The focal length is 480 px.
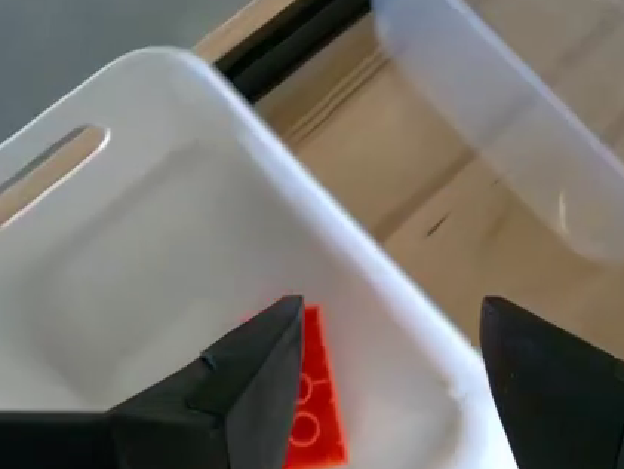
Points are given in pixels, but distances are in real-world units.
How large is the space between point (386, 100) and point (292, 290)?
0.106m

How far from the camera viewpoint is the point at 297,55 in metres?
0.239

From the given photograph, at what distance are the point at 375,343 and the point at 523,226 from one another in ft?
0.301

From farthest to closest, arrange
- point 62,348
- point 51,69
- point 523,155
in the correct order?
point 51,69
point 62,348
point 523,155

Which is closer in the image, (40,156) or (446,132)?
(40,156)

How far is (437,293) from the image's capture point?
0.728 feet

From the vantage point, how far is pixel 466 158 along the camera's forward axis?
9.18 inches

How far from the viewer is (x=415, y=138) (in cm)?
23.6

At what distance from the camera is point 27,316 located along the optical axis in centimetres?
22.6

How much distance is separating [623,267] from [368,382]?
0.442 feet

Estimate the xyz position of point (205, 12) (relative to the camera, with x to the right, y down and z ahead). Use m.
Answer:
(-0.054, -0.114, 0.251)

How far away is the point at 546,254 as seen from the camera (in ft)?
0.730

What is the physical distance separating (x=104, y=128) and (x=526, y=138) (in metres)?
0.162

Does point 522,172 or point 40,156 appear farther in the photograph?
point 522,172

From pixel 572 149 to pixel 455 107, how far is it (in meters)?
0.074

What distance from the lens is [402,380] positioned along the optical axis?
21.5 cm

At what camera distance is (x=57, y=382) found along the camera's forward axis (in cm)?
22.1

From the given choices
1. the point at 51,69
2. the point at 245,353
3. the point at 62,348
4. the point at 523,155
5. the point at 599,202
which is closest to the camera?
the point at 245,353

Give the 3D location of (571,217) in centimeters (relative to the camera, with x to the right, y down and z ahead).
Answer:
(11.7, -0.8, 20.6)

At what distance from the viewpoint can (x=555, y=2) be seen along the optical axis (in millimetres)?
242

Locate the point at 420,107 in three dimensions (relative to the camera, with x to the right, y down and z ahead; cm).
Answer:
(5.5, -6.4, 23.9)

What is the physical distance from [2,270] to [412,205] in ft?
0.591

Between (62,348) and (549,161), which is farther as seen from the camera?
(62,348)
